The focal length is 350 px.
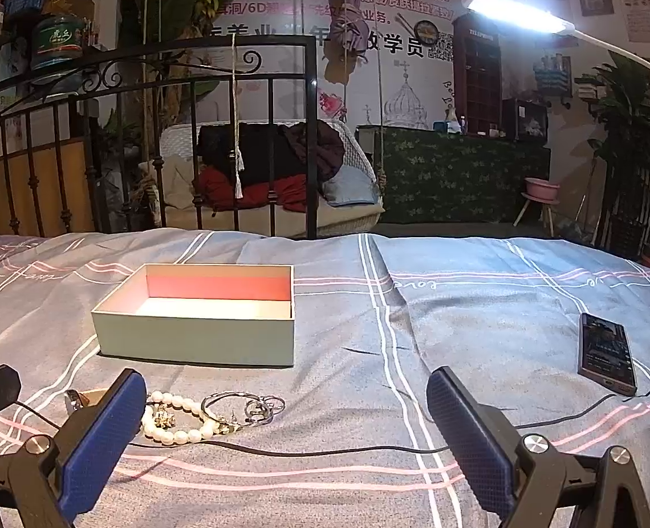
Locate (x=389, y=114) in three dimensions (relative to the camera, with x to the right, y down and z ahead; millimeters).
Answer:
(564, -1249, 2749)

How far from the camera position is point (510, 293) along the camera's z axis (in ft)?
1.42

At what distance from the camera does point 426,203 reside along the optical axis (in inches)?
102.83

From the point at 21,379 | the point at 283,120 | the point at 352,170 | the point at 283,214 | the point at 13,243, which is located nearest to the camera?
the point at 21,379

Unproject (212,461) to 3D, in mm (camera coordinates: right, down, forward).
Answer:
(-66, 122, 183)

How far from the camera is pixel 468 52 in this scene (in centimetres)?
261.8

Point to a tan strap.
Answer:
(81, 397)

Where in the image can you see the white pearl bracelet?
(178,420)

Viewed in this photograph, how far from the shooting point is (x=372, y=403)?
260 millimetres

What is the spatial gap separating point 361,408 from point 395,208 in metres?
2.44

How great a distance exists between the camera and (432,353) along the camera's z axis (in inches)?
13.11

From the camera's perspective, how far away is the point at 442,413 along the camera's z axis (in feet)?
0.32

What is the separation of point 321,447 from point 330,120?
2117 millimetres

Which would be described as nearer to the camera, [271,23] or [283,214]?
[283,214]

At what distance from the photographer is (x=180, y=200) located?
1561 mm

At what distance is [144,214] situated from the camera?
141.6cm

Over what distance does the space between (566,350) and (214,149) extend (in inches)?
67.05

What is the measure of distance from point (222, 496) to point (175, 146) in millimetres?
1921

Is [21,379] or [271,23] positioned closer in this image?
[21,379]
